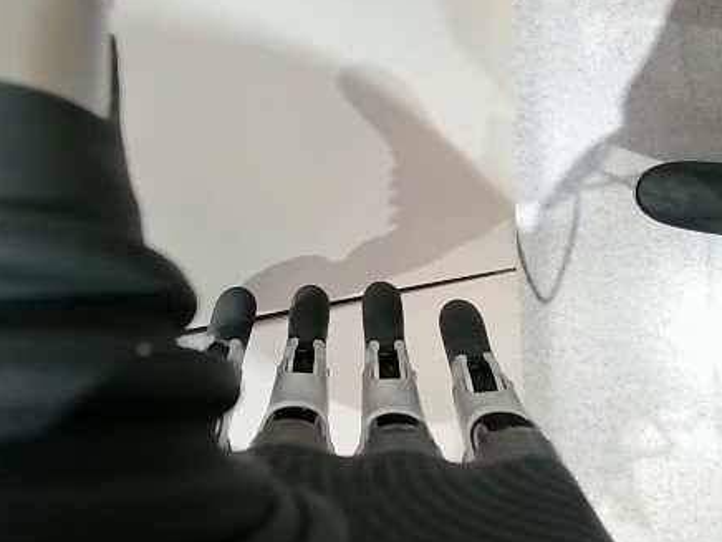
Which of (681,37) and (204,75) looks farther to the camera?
(681,37)

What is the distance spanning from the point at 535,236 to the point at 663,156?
141 millimetres

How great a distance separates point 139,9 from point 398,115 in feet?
0.57

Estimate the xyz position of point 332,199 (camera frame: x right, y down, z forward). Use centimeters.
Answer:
(-1.3, -3.2, 23.1)

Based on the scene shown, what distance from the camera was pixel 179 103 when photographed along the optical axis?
15.0 cm

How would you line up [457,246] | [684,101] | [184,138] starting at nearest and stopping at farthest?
[184,138] → [457,246] → [684,101]

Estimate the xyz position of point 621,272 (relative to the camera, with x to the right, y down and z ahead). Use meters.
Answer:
(0.258, -0.002, 0.542)

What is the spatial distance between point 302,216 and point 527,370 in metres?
0.43

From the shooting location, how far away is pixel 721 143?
51.0cm

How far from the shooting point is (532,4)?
56.5 centimetres

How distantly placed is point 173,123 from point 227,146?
0.02 meters

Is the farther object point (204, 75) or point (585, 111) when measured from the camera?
point (585, 111)

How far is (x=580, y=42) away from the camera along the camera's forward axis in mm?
551

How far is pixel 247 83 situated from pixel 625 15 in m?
0.52

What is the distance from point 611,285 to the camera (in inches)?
21.46

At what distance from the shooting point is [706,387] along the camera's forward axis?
51.6 centimetres

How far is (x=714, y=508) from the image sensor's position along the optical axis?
514mm

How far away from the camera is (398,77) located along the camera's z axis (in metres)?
0.28

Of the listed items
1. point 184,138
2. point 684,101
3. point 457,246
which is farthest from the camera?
point 684,101

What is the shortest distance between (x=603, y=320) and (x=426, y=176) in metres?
0.32

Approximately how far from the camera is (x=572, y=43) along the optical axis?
554 millimetres

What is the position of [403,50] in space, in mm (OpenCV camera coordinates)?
(25, -128, 287)

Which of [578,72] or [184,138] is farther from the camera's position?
[578,72]
